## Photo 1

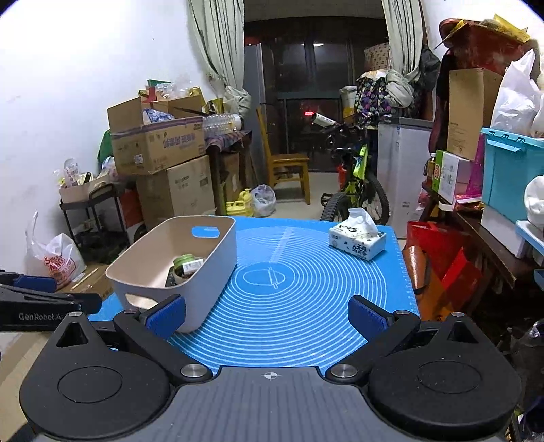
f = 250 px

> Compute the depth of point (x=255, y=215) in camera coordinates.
Around 6.9 ft
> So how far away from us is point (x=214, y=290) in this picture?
Around 1.6 ft
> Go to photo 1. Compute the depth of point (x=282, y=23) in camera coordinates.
Around 8.2 ft
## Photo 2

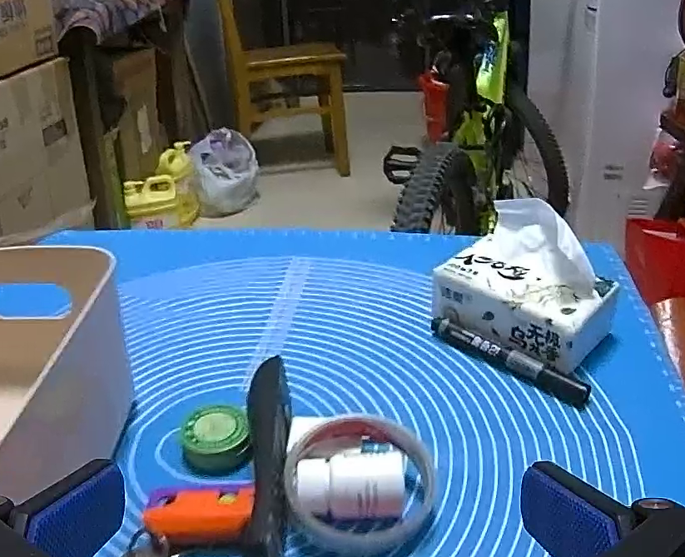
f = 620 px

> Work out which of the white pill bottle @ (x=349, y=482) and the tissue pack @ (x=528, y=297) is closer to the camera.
The white pill bottle
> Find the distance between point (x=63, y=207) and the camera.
Around 4.0 ft
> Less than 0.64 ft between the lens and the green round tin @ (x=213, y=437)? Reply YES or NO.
NO
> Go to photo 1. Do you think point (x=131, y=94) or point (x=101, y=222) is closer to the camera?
Point (x=101, y=222)
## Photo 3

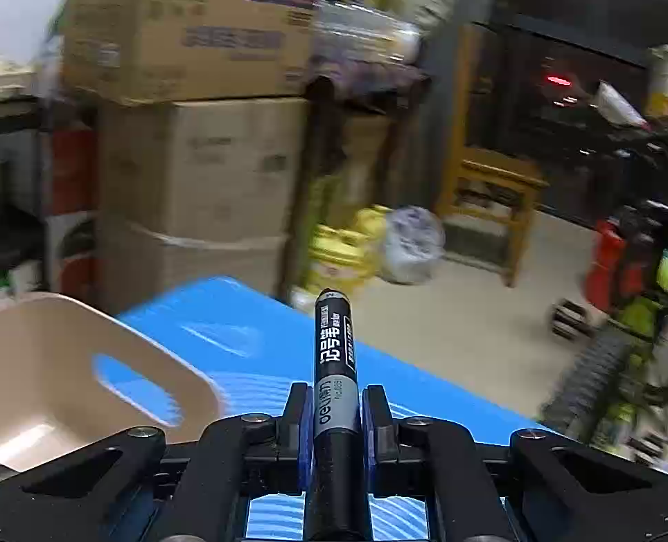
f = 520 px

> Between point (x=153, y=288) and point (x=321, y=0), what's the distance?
Around 2.4 ft
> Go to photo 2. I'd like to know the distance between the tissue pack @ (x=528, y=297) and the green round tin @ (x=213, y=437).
Around 0.8 ft
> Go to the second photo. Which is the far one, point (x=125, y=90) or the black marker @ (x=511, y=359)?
Point (x=125, y=90)
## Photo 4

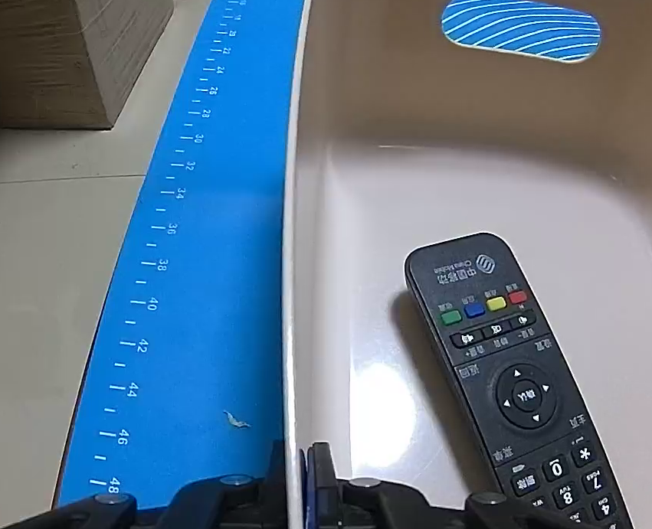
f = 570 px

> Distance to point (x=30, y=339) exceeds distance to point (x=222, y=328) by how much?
Around 1.6 ft
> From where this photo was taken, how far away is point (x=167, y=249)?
Around 0.8 ft
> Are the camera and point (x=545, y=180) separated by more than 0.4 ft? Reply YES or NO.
YES
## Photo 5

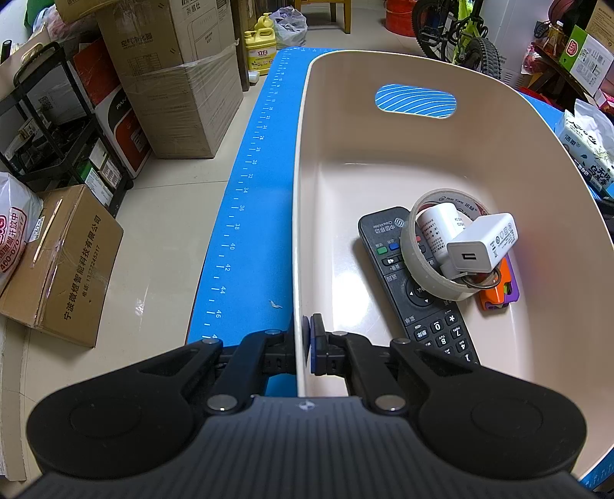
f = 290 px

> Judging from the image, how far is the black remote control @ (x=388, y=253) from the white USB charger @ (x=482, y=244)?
Around 0.2 ft
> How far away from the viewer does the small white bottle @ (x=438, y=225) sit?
Around 0.7 ft
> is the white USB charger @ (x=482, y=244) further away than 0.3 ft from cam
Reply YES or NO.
YES
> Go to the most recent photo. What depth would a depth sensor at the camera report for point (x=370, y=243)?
Around 0.7 ft
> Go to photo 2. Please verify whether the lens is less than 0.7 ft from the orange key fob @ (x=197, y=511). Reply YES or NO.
NO
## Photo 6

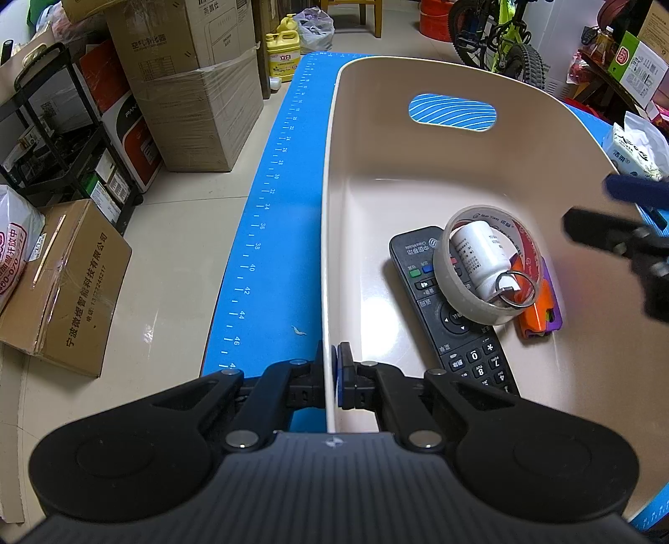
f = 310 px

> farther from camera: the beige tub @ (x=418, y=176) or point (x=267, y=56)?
Point (x=267, y=56)
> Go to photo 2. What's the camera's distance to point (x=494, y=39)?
Around 2.9 ft
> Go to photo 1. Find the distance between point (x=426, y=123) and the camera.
Around 4.0 ft
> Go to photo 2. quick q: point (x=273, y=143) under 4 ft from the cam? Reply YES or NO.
NO
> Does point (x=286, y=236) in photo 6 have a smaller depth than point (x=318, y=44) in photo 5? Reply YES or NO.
YES
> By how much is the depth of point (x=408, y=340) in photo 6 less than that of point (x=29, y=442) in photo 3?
0.5 ft
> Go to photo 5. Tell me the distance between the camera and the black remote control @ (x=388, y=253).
Around 0.7 ft
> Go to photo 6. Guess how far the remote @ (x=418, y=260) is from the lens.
Around 0.7 ft
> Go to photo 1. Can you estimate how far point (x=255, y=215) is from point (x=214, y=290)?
Around 5.4 ft
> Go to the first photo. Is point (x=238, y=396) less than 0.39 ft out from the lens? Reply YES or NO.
YES
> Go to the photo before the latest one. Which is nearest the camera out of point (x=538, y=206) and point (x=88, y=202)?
Point (x=538, y=206)
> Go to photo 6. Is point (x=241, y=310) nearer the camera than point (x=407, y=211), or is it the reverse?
Point (x=241, y=310)
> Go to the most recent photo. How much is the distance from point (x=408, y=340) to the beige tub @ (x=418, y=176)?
Around 0.5 ft
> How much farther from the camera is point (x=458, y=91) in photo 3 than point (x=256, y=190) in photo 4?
5.0 ft
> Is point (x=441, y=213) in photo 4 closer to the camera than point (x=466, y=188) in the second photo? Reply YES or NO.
YES
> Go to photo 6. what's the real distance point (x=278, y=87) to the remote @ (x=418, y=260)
Around 4.1 ft
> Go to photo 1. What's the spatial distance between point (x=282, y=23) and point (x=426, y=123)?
Around 8.7 ft
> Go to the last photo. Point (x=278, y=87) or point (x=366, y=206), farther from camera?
Point (x=278, y=87)
